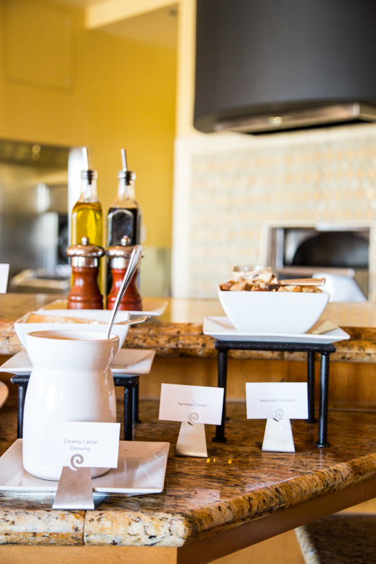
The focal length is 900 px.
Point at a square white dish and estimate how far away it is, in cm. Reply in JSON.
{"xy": [232, 334], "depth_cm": 143.7}
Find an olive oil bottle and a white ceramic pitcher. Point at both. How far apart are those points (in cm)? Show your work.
Olive oil bottle: pixel (87, 211), depth: about 185.3 cm
White ceramic pitcher: pixel (66, 388), depth: about 120.1 cm
Difference across the image: about 29.2 cm
Depth difference = 185.3 - 120.1 = 65.2 cm
Distance = sqrt(difference across the image^2 + depth difference^2) = sqrt(29.2^2 + 65.2^2) = 71.4 cm
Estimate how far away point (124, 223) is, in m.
1.853
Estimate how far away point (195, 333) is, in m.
1.717
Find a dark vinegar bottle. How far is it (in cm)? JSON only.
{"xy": [123, 213], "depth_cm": 185.1}
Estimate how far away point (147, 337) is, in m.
1.704
